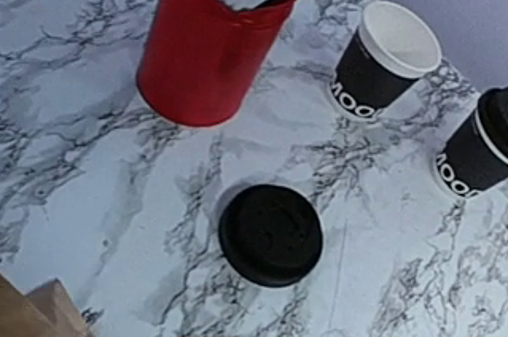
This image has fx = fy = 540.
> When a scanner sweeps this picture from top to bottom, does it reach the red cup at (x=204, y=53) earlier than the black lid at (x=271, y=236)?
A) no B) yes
B
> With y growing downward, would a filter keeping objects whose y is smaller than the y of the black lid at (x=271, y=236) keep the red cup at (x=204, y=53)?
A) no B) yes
B
